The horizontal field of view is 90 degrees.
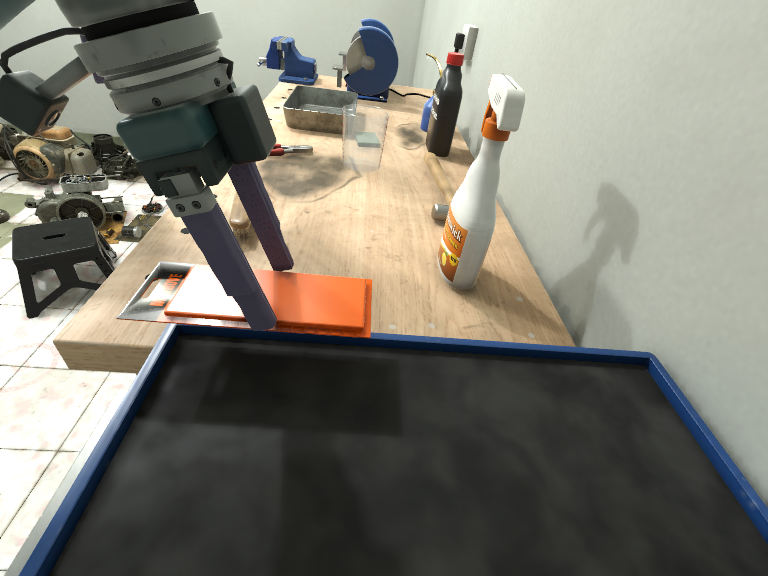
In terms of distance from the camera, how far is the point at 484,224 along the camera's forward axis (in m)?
0.50

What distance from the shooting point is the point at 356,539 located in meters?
0.23

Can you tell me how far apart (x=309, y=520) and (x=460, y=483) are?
104mm

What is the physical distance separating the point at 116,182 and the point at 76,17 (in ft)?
9.31

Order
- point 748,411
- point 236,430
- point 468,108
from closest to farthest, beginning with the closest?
1. point 236,430
2. point 748,411
3. point 468,108

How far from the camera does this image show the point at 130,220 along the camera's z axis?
7.076 feet

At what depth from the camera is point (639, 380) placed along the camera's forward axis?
36.4 centimetres

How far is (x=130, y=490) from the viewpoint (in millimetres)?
240

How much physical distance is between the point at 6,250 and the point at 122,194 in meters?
0.69

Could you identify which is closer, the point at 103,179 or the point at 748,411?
the point at 748,411

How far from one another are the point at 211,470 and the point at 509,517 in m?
0.20

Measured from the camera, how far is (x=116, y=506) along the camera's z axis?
0.23 m

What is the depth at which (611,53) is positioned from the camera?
1.661 ft

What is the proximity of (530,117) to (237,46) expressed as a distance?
242.8 centimetres

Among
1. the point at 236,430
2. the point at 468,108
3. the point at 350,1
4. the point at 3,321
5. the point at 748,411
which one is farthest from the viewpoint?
the point at 350,1

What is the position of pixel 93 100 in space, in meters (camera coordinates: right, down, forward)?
(-1.987, -1.282, 2.636)

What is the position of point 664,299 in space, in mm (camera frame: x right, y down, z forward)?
(283, 12, 389)

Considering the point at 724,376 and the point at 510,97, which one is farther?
the point at 510,97

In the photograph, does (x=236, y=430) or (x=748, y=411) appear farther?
(x=748, y=411)

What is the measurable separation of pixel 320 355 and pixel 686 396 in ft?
1.11

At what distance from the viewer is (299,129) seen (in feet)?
3.38

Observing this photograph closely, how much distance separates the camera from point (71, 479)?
27.0 centimetres

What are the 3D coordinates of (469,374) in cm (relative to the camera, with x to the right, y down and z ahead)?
(7.6, 7.7, 34.5)
